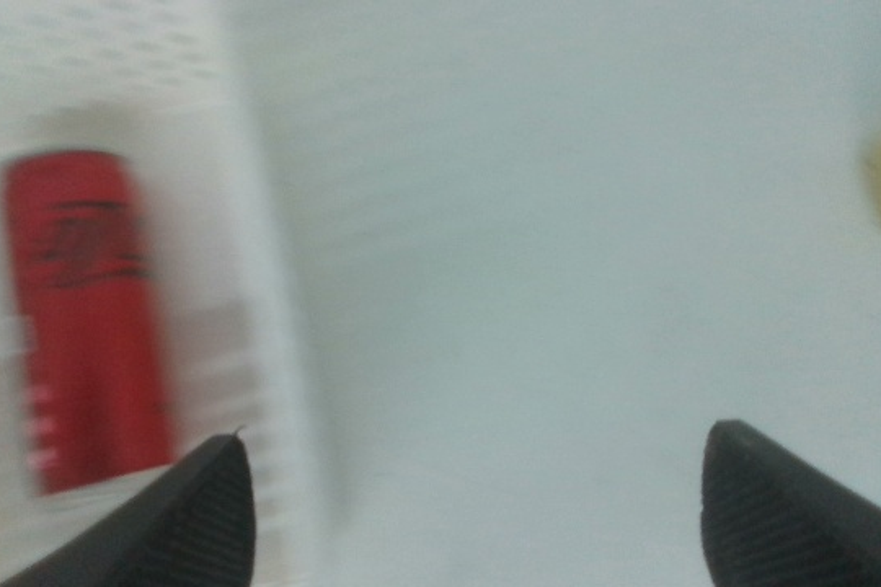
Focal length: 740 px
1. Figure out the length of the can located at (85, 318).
14.2cm.
